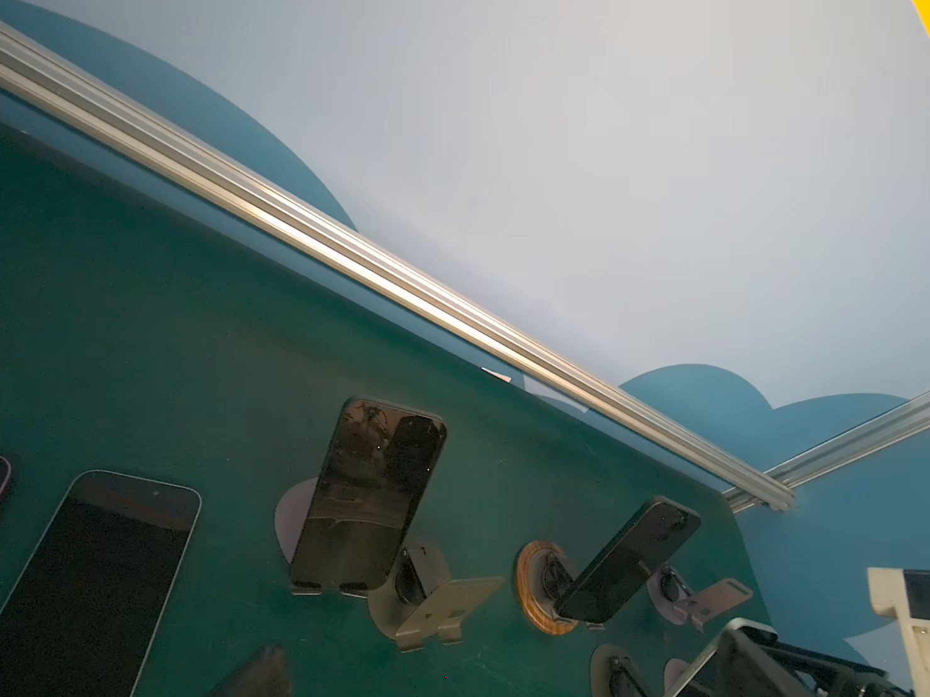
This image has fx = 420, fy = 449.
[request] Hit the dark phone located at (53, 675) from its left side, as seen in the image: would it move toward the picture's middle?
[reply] yes
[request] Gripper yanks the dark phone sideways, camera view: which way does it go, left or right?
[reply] right
